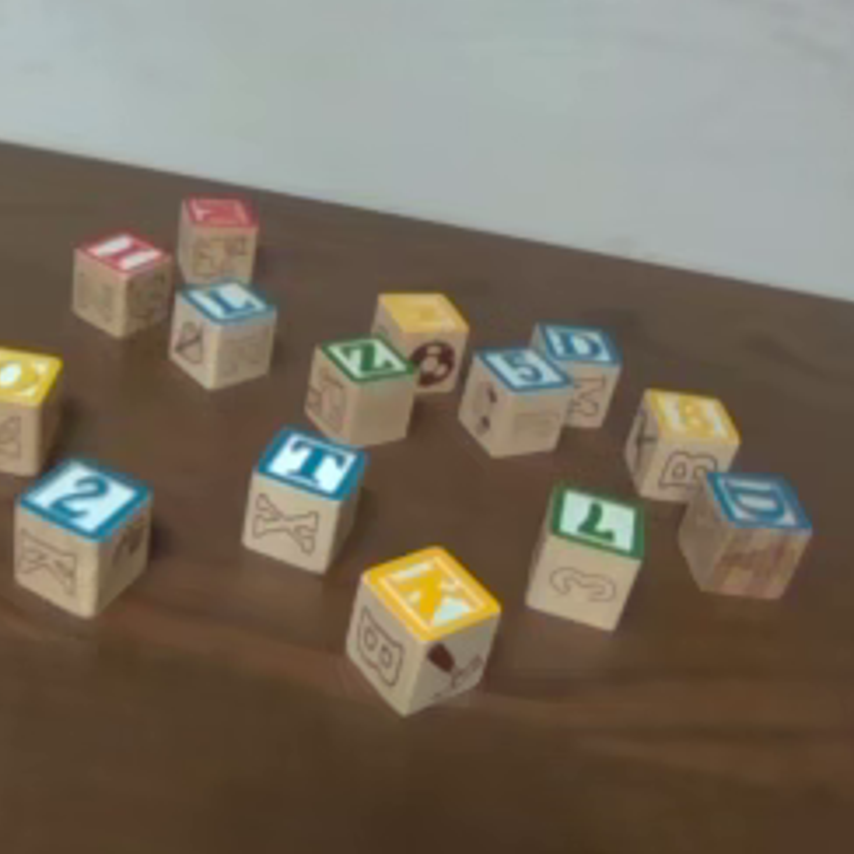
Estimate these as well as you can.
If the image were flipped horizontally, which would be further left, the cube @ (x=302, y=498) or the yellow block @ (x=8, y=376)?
The cube

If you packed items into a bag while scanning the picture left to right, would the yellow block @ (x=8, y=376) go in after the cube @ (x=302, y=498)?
No

